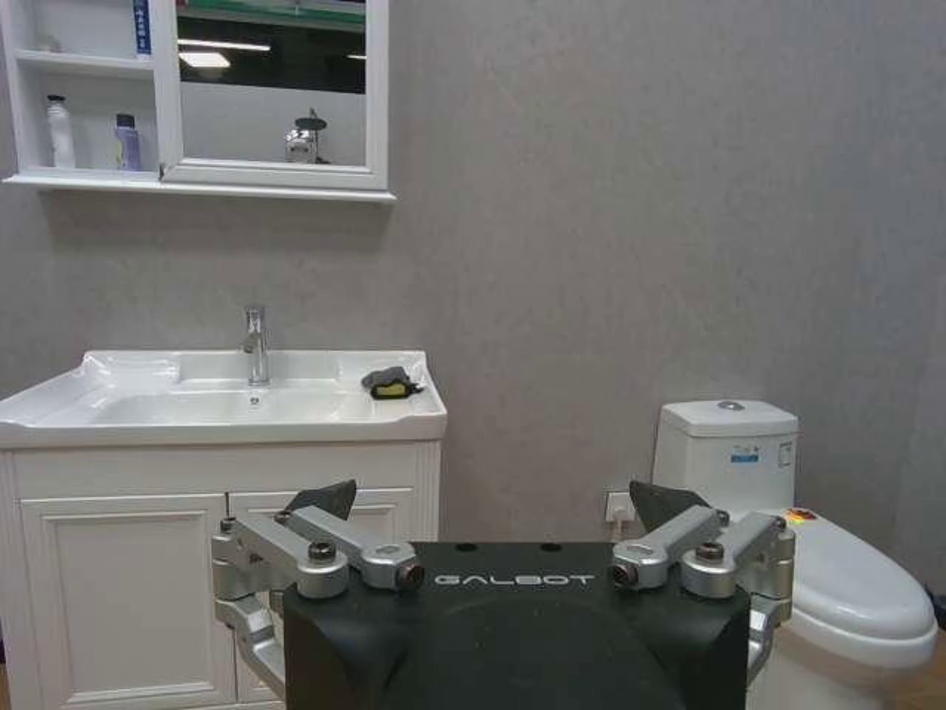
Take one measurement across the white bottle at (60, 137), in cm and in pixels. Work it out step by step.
Physical size ≈ 14.5 cm
Endpoints: (55, 96), (65, 167)
Apparent size = √((65 − 55)² + (167 − 96)²) = 72 px
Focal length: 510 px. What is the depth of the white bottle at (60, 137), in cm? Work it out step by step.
Depth = focal length × physical size ÷ apparent size = 510 × 14.5 ÷ 72 = 102.7 cm
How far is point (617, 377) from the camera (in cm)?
142.8
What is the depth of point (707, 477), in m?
1.338
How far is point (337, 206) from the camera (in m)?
1.224
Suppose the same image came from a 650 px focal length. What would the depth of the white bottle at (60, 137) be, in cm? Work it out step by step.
Depth = focal length × physical size ÷ apparent size = 650 × 14.5 ÷ 72 = 130.9 cm
